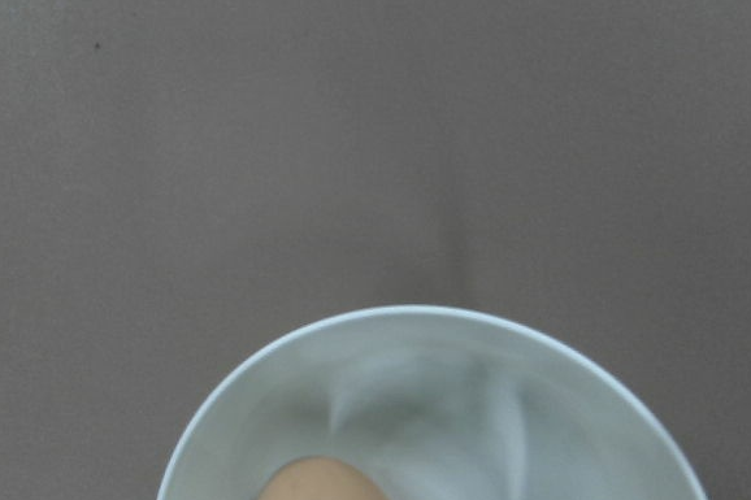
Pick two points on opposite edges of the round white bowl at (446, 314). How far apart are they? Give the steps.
Real size ≈ 13.0 cm
Edge pixels: (172, 457), (684, 457)
Apparent size = 684 - 172 = 512 px
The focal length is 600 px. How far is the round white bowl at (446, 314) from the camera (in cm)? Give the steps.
Distance = focal length × real size / apparent size = 600 × 13.0 / 512 = 15.2 cm
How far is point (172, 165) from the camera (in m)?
0.186
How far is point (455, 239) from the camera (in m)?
0.174
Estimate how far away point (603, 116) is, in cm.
17.1
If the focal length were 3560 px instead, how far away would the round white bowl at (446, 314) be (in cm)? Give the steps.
Distance = focal length × real size / apparent size = 3560 × 13.0 / 512 = 90.4 cm
